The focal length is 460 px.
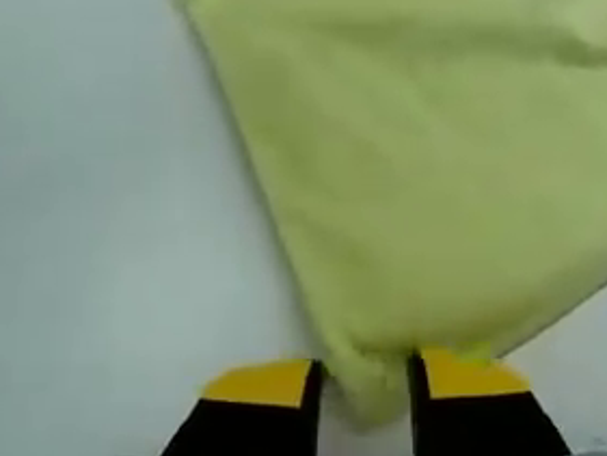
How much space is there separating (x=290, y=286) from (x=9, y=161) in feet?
0.41

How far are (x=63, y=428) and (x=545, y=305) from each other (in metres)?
0.17

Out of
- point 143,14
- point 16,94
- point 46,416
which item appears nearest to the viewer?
point 46,416

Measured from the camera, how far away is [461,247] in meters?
0.15

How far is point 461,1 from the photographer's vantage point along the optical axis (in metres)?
0.20

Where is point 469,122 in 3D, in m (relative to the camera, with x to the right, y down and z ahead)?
(0.067, -0.042, 0.173)

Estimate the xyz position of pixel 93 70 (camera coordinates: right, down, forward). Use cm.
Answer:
(-9.4, -6.5, 17.8)

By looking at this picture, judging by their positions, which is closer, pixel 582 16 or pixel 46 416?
pixel 46 416

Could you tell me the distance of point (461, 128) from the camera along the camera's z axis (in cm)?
17.2

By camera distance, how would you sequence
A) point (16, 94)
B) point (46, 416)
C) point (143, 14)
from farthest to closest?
point (143, 14) → point (16, 94) → point (46, 416)

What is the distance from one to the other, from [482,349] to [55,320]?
14.1 cm

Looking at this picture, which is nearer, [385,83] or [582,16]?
[385,83]

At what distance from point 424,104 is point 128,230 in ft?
0.40

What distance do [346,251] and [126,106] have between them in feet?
0.34

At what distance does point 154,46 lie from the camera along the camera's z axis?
0.18m

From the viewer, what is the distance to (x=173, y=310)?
0.14m

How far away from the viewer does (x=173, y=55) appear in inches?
7.19

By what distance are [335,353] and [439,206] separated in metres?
0.06

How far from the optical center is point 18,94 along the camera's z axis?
17.1 cm

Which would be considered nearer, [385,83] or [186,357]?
[186,357]

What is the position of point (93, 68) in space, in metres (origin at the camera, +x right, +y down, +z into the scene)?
(-0.095, -0.066, 0.178)

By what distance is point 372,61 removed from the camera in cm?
18.0

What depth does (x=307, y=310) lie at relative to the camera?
0.14 m
